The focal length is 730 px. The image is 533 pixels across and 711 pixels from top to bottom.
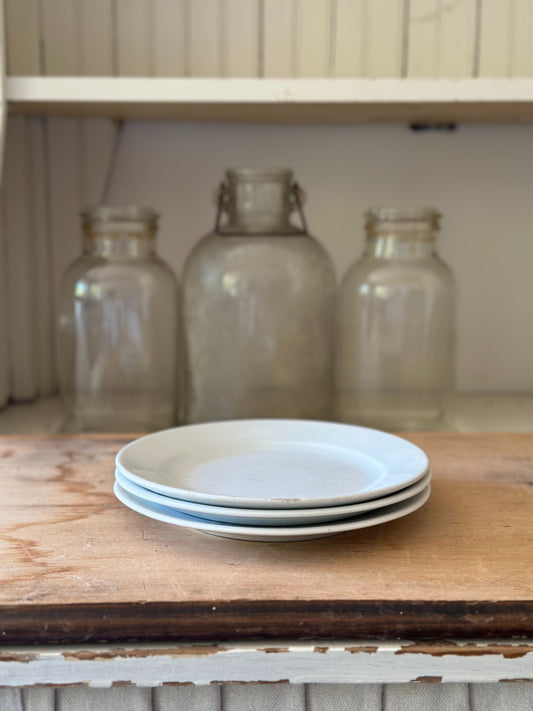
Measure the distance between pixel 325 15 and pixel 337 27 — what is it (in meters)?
0.03

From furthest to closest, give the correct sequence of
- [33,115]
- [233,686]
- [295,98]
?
[33,115]
[295,98]
[233,686]

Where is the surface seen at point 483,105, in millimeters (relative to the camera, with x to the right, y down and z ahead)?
(309, -356, 1035)

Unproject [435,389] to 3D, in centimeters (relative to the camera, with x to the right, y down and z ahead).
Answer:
(26, 5, 111)

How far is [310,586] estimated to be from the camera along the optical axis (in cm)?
53

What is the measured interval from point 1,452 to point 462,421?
0.68 m

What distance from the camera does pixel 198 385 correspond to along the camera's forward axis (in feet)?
3.55

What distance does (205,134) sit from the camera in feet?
4.15

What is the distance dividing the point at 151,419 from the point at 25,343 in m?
0.31

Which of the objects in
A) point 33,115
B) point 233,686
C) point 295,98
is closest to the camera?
point 233,686

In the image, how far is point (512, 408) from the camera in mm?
1231

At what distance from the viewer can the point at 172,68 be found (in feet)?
3.84

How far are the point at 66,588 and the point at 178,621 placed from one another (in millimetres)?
90

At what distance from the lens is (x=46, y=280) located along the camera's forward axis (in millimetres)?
1272

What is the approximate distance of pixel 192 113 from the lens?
1130mm

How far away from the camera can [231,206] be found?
108 centimetres

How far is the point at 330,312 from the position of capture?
110 cm

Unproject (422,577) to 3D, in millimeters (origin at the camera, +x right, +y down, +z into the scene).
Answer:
(117, 167, 547)

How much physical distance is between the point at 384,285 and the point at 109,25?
0.60 meters

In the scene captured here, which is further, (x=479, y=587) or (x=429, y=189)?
(x=429, y=189)

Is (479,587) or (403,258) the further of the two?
(403,258)

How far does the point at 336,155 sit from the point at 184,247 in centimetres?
31

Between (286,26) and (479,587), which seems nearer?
(479,587)
